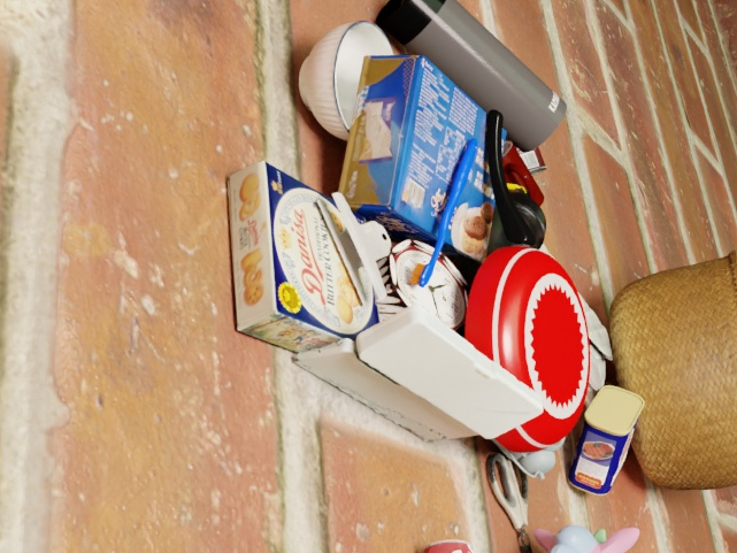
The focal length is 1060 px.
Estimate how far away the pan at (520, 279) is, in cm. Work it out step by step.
Opposite edges: (488, 115), (572, 429)
Real size ≈ 33.3 cm
Apparent size = √((572 − 488)² + (429 − 115)²) = 325 px
Depth = focal length × real size ÷ apparent size = 1060 × 33.3 ÷ 325 = 108.6 cm
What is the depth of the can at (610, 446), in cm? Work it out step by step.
Opposite edges: (621, 387), (585, 492)
Real size ≈ 13.4 cm
Apparent size = √((621 − 585)² + (492 − 387)²) = 111 px
Depth = focal length × real size ÷ apparent size = 1060 × 13.4 ÷ 111 = 128.0 cm
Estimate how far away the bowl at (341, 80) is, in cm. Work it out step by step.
Opposite edges: (374, 23), (318, 124)
Real size ≈ 11.3 cm
Apparent size = √((374 − 318)² + (124 − 23)²) = 115 px
Depth = focal length × real size ÷ apparent size = 1060 × 11.3 ÷ 115 = 104.2 cm
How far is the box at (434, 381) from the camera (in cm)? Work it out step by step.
Opposite edges: (295, 356), (543, 409)
Real size ≈ 22.0 cm
Apparent size = √((543 − 295)² + (409 − 356)²) = 254 px
Depth = focal length × real size ÷ apparent size = 1060 × 22.0 ÷ 254 = 91.8 cm
